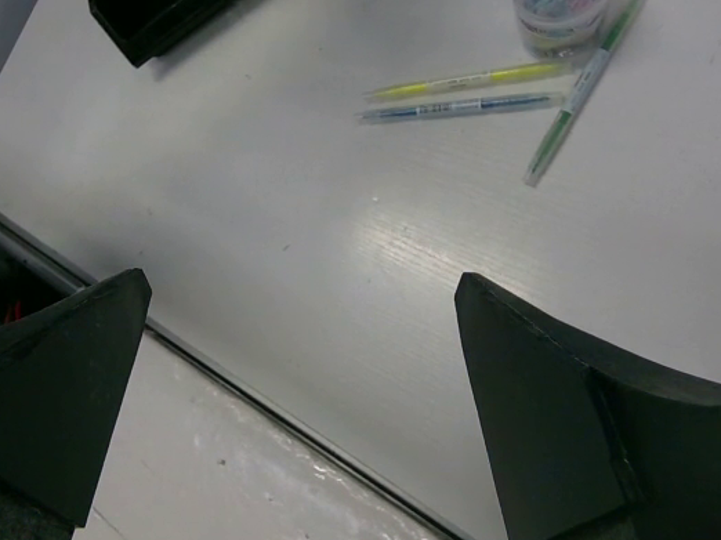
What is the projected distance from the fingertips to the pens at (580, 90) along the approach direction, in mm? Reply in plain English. Ignoring sideways offset, the pens at (580, 90) is ahead of the fingertips along the gripper's axis by 210 mm.
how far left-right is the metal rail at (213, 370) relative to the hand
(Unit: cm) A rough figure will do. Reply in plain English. The lateral shift required before the jaws line up with the metal rail at (213, 370) is 8 cm to the left.
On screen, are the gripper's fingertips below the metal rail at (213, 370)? No.
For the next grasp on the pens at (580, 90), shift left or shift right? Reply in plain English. To reach the pens at (580, 90), the hand has to go right.
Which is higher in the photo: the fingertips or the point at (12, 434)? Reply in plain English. In the photo, the fingertips appear higher than the point at (12, 434).
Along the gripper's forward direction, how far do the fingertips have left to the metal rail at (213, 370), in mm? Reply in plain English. To be level with the metal rail at (213, 370), the gripper must still advance 104 mm.
